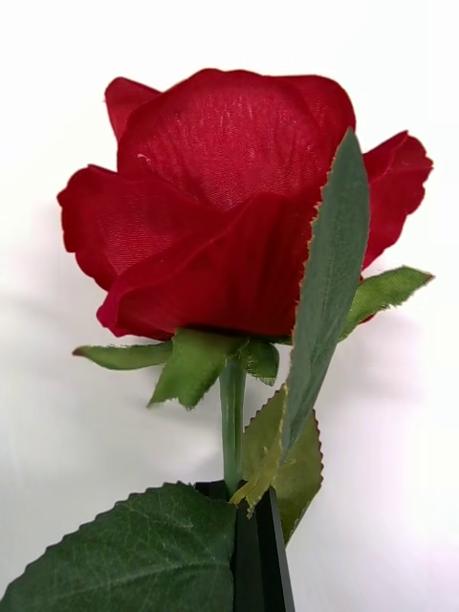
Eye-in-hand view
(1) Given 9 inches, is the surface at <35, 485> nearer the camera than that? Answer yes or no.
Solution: yes
